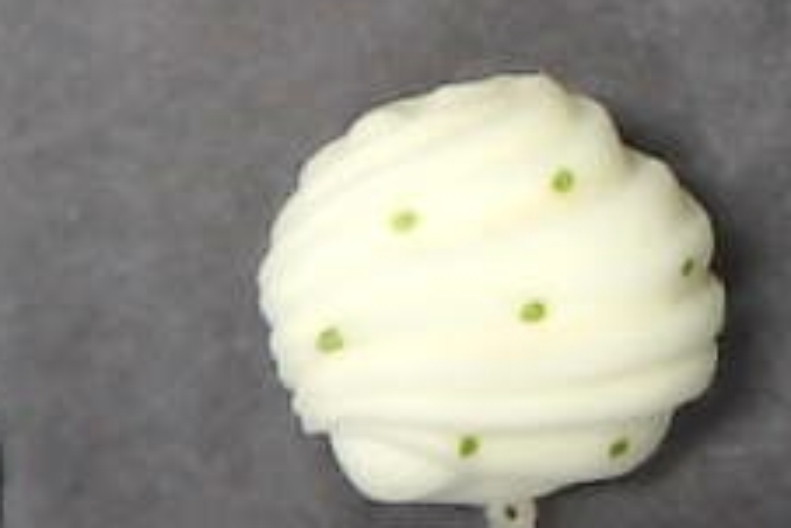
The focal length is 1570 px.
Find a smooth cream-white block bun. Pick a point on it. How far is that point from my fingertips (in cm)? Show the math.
Where the fingertips would meet: at (411, 453), depth ~ 12.3 cm
Smooth cream-white block bun: at (491, 291), depth ~ 18.5 cm
Forward = object depth - fingertip depth = 18.5 - 12.3 = 6.2 cm
Right of the fingertips ~ 1.0 cm
Down from the fingertips ~ -0.4 cm
Total distance = sqrt(forward**2 + right**2 + down**2) = sqrt(6.2**2 + 1.0**2 + (-0.4)**2) = 6.3 cm
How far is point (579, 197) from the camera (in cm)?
18.8
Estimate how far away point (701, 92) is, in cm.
22.1
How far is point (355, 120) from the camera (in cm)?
22.1
